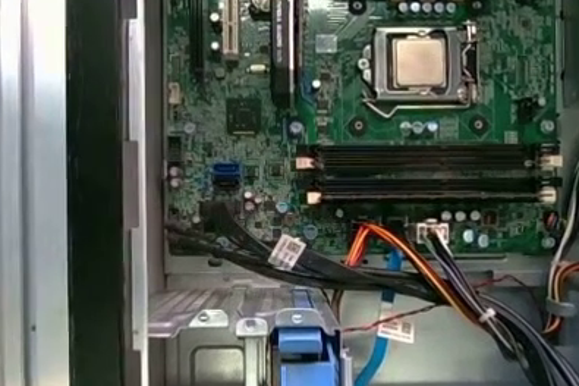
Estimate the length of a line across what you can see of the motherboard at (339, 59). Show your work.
True size ≈ 24.3 cm
Endpoints: (166, 59), (556, 59)
Size in pixels = 556 − 166 = 390 px
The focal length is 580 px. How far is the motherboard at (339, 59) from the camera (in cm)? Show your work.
Distance from the camera = focal length × true size ÷ size in pixels = 580 × 24.3 ÷ 390 = 36.1 cm
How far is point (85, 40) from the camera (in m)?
0.20
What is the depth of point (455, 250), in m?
0.36
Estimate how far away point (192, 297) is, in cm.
31.9
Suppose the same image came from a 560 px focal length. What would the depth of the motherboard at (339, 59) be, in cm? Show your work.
Distance from the camera = focal length × true size ÷ size in pixels = 560 × 24.3 ÷ 390 = 34.9 cm
